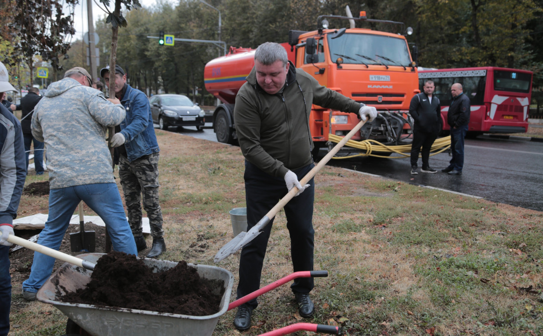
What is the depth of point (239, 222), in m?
4.58
